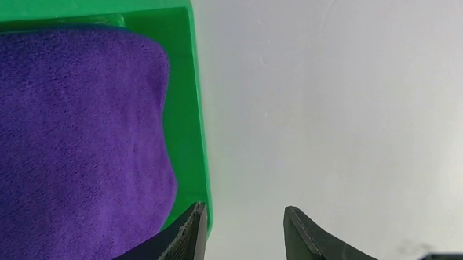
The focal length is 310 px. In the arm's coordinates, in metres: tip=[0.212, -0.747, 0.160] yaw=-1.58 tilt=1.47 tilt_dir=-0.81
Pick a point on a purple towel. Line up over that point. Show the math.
Purple towel: pixel (88, 182)
Going straight down, the gripper lands at: (96, 205)
Error right in the picture ≈ -0.005 m
Error up in the picture ≈ 0.013 m
Picture right, in the arm's axes = (cos(yaw), sin(yaw)) = (cos(-1.58), sin(-1.58)) = (-0.009, -1.000)
Picture up, in the arm's axes = (-sin(yaw), cos(yaw)) = (1.000, -0.009)
Move = error right · picture right + error up · picture up = -0.005 · (-0.009, -1.000) + 0.013 · (1.000, -0.009) = (0.013, 0.005) m
Target = tip + move = (0.212, -0.747) + (0.013, 0.005) = (0.225, -0.742) m
Distance to move = √(0.013² + 0.005²) = 0.014 m
Already lined up (within 0.02 m)? 0.014 < 0.02, so yes
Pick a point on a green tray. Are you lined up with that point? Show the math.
Green tray: pixel (37, 0)
Going straight down, the gripper lands at: (96, 205)
Error right in the picture ≈ -0.039 m
Error up in the picture ≈ 0.085 m
Picture right, in the arm's axes = (cos(yaw), sin(yaw)) = (cos(-1.58), sin(-1.58)) = (-0.009, -1.000)
Picture up, in the arm's axes = (-sin(yaw), cos(yaw)) = (1.000, -0.009)
Move = error right · picture right + error up · picture up = -0.039 · (-0.009, -1.000) + 0.085 · (1.000, -0.009) = (0.085, 0.038) m
Target = tip + move = (0.212, -0.747) + (0.085, 0.038) = (0.297, -0.709) m
Distance to move = √(0.085² + 0.038²) = 0.093 m
Lined up (within 0.02 m)? 0.093 ≥ 0.02, so no
